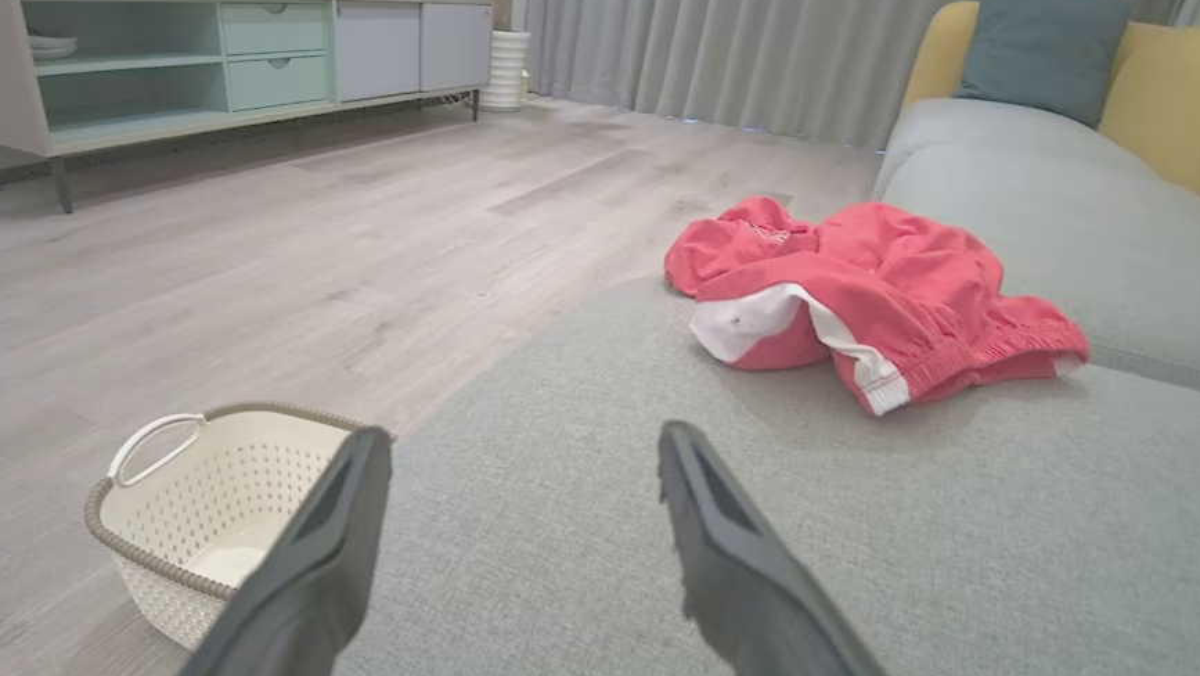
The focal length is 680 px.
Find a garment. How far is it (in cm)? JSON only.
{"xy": [879, 294], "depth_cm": 33.9}
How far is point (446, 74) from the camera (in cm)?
284.8
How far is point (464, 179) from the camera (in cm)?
225.6
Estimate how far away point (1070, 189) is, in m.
1.00
